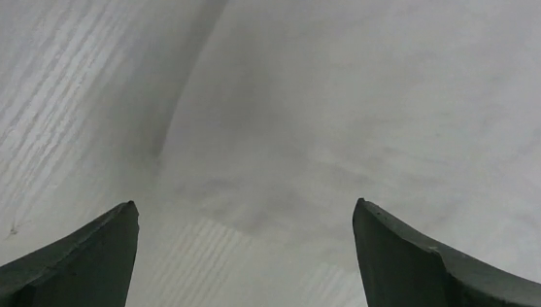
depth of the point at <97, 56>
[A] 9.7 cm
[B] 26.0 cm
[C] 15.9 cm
C

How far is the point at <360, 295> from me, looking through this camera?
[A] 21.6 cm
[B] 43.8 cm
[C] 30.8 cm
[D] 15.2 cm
A

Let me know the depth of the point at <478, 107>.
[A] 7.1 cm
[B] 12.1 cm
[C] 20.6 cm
C

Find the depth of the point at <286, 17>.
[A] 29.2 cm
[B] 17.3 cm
B

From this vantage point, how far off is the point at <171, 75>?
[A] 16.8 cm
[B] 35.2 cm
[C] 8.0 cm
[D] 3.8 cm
A

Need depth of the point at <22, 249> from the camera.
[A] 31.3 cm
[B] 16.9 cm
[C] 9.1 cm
B

